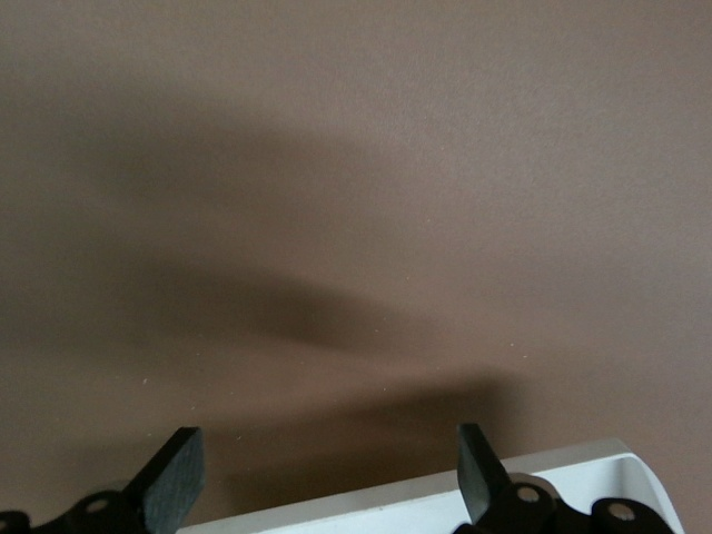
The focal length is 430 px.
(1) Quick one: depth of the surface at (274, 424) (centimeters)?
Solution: 26.7 cm
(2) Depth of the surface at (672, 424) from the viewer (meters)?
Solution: 0.288 m
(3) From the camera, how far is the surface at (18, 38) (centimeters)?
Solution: 19.4 cm
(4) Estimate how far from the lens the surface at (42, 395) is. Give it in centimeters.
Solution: 25.1 cm
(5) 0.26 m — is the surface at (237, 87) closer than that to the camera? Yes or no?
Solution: Yes
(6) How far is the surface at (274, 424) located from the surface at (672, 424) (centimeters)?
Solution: 26.5 cm
